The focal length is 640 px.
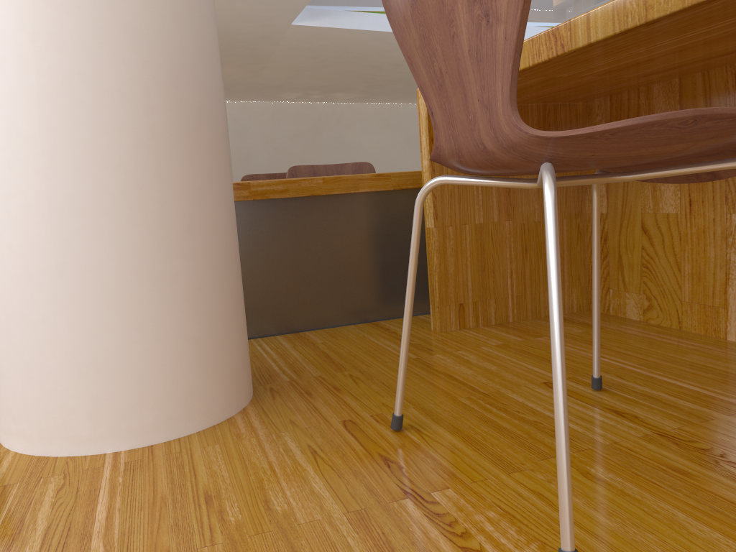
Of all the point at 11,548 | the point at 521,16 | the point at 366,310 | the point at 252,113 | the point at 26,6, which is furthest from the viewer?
the point at 252,113

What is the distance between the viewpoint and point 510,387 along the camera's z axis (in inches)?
44.0

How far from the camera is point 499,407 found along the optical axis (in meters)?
1.02

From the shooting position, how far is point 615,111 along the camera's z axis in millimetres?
1555

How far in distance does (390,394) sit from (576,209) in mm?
850

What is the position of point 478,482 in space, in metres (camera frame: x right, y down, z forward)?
(0.13, 0.25, 0.76)

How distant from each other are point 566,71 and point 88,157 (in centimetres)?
84

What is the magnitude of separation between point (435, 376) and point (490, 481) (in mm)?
454

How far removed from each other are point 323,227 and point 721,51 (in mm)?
992

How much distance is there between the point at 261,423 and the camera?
1.03 meters

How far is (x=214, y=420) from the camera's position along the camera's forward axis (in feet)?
3.40

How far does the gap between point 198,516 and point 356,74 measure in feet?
34.5

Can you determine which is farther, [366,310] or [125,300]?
[366,310]

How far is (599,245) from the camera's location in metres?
0.98

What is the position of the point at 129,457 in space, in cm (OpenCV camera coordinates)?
(-35, 26, 92)

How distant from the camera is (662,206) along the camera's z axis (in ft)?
4.75

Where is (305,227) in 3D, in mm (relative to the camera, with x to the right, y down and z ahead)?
(-166, -130, 1705)

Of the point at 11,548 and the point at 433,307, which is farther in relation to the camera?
the point at 433,307

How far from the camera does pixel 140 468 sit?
0.88 meters

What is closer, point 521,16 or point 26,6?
point 521,16

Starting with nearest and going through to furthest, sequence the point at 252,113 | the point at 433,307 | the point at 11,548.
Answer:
the point at 11,548 < the point at 433,307 < the point at 252,113

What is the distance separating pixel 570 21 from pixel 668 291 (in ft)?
2.41

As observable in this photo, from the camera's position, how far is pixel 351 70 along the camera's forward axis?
33.8 feet
